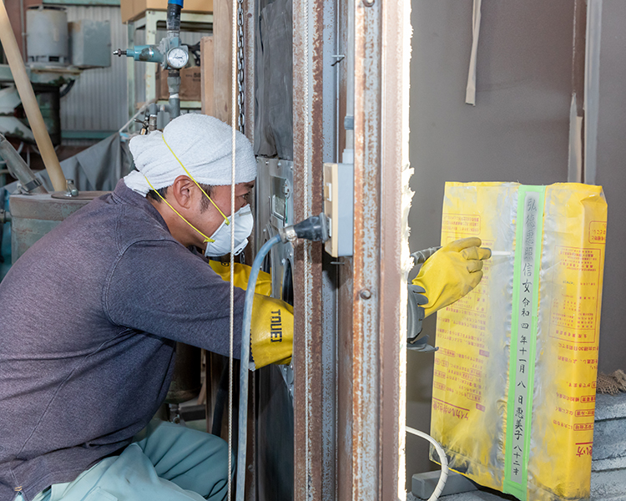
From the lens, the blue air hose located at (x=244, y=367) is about 143 centimetres away.
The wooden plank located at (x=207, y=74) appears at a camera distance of 238 centimetres.
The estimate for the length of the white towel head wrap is 24 centimetres.
